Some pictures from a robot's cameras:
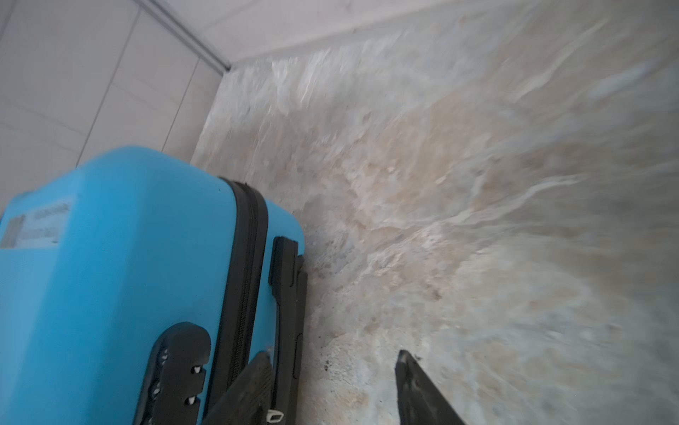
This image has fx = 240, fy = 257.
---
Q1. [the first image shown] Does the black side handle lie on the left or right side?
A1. Left.

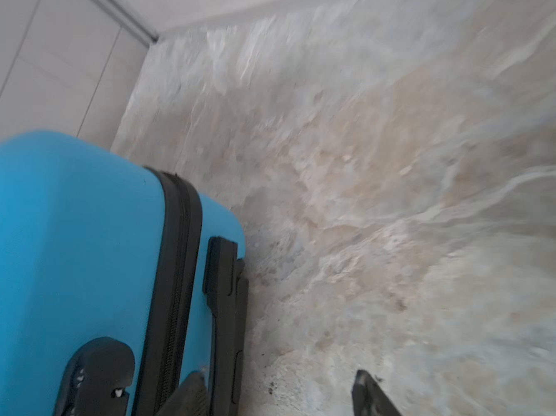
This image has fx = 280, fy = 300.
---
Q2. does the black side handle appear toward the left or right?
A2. Left.

